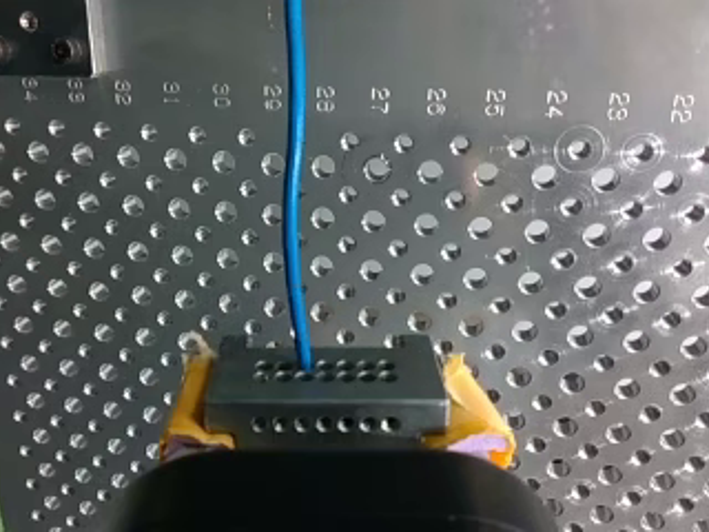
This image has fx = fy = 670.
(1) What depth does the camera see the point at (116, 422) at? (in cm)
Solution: About 31.0 cm from the camera.
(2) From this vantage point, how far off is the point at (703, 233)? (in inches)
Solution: 9.5 in, roughly.
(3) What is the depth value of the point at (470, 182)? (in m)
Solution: Looks like 0.248 m.
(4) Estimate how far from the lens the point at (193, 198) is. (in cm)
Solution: The depth is 26.7 cm.
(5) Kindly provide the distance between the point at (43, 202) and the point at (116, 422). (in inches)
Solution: 4.2 in
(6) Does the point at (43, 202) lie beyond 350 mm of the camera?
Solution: no
